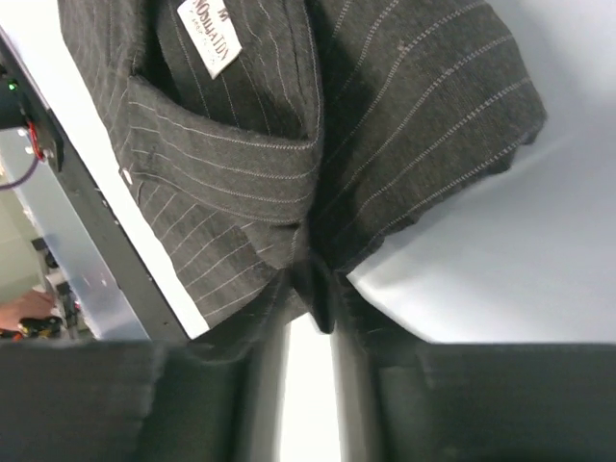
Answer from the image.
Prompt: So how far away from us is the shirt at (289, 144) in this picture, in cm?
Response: 12.4 centimeters

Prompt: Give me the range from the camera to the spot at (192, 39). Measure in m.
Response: 0.163 meters

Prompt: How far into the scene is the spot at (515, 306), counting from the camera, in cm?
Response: 14.1 centimeters

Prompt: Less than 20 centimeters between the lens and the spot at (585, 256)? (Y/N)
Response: Y

